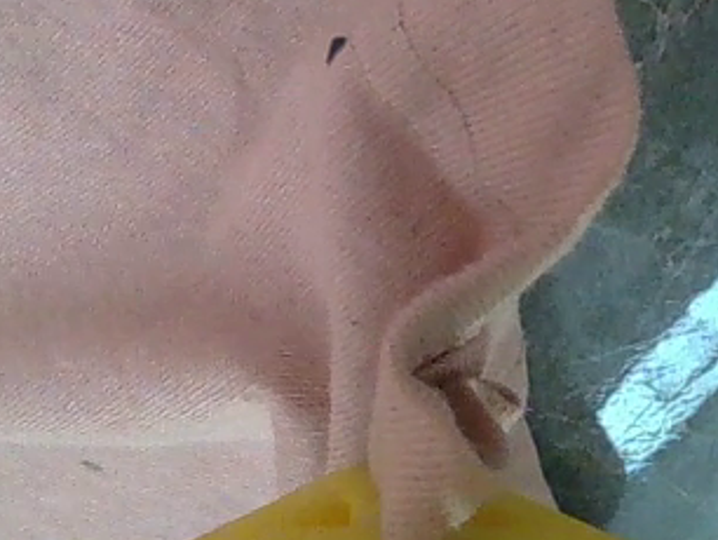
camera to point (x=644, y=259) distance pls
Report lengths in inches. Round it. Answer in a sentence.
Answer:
Relative to the camera, point (x=644, y=259) sits at a depth of 4 inches.
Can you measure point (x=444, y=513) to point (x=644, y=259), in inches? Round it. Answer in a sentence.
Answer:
Between point (x=444, y=513) and point (x=644, y=259), the distance is 2 inches.
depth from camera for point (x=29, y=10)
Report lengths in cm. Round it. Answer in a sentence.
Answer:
Seen from the camera, point (x=29, y=10) lies at a depth of 11 centimetres.
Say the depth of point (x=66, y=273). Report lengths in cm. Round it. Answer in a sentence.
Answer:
From where the picture was taken, point (x=66, y=273) is about 13 centimetres away.
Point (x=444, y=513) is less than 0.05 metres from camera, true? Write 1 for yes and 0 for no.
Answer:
0
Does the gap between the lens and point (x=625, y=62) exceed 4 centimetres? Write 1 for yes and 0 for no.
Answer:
1
